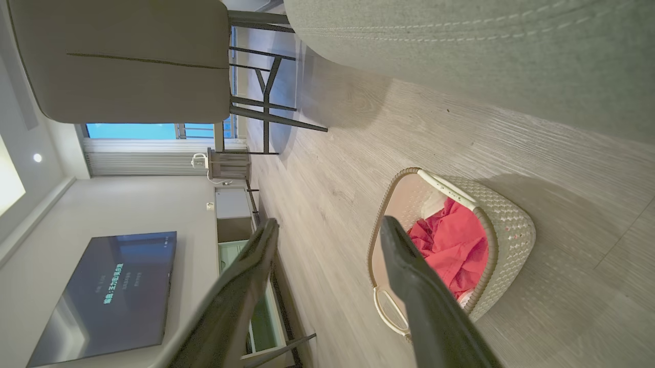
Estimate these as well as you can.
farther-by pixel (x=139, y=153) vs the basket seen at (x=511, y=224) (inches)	118.6
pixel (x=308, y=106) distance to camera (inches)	52.1
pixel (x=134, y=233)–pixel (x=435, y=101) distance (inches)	119.3
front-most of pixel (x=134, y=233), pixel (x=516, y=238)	pixel (x=516, y=238)
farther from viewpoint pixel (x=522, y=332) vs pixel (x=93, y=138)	pixel (x=93, y=138)
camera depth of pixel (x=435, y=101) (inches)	22.2
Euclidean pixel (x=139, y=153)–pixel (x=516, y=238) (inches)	162.2
